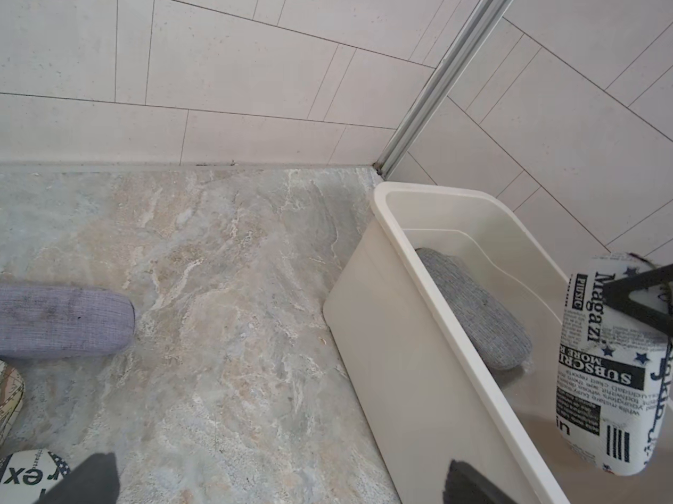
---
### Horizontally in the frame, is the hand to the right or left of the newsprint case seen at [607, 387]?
left

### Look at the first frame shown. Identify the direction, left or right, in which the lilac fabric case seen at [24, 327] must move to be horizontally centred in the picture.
right

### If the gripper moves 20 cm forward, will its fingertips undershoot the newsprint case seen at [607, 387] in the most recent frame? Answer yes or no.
no

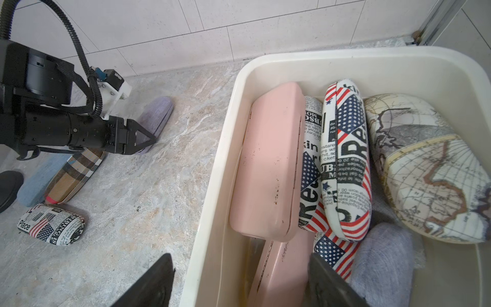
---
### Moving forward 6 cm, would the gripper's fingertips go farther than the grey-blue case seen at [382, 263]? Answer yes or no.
yes

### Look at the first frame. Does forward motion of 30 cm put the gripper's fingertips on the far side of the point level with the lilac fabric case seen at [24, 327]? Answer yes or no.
yes

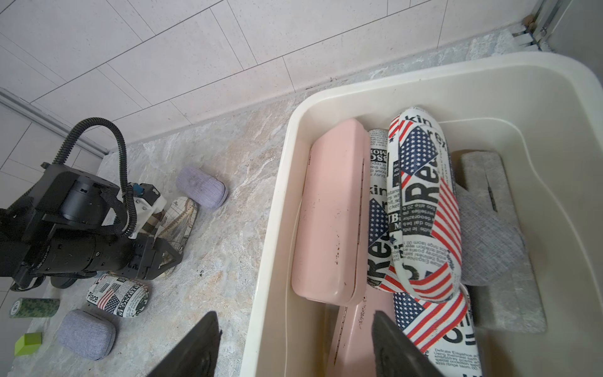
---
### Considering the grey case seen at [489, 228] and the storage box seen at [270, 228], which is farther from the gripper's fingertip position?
grey case

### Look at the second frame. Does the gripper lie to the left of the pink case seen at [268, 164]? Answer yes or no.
yes

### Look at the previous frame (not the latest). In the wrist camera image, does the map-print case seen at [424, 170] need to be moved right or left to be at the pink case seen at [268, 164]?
left

